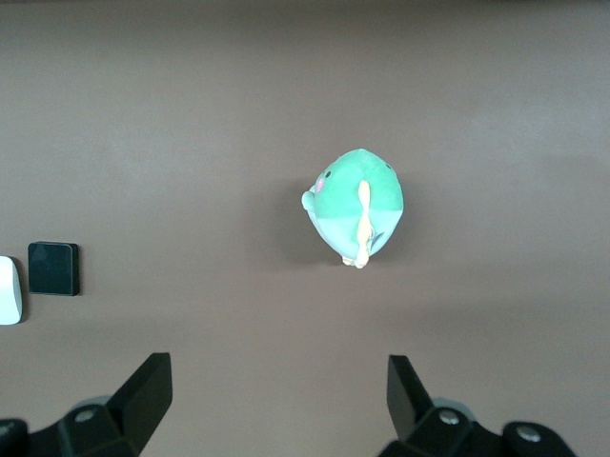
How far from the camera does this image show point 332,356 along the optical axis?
0.599m

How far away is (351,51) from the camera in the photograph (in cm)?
55.2

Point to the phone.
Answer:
[52, 268]

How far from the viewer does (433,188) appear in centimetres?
56.9

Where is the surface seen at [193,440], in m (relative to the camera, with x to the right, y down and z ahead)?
(-0.192, 0.357, 0.619)

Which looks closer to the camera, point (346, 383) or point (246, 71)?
point (246, 71)

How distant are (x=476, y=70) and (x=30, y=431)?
933 mm

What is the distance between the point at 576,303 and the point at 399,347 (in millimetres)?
288

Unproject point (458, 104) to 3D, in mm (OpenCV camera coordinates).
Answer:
(230, -191, 556)

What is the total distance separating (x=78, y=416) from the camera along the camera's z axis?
0.106m

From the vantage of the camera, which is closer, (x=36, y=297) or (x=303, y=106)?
(x=303, y=106)

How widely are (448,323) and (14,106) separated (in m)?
0.764

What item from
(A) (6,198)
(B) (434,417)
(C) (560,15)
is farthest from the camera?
(A) (6,198)

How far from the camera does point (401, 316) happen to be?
0.590 metres

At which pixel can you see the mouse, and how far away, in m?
(9, 290), 0.575 m

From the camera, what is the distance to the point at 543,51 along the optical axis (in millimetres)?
547

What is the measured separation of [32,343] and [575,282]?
0.888 metres

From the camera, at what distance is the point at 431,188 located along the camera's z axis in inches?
22.42

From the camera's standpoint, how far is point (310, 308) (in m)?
0.592
